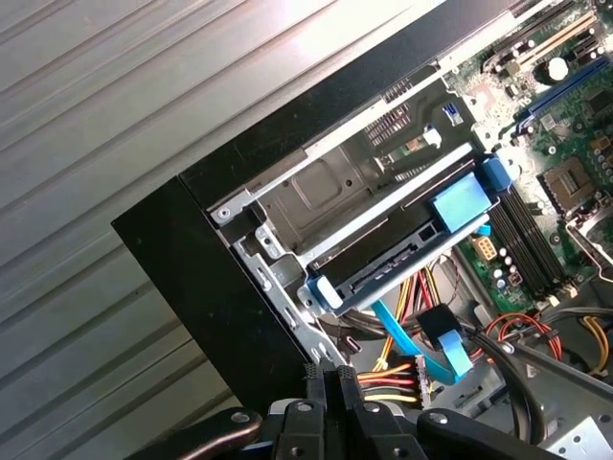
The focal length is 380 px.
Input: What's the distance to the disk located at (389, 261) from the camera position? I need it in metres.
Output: 0.193 m
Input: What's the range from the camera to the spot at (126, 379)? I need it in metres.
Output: 0.333 m
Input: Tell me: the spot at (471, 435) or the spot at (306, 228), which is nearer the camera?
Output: the spot at (471, 435)
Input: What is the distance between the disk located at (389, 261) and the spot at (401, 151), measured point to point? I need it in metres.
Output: 0.119 m
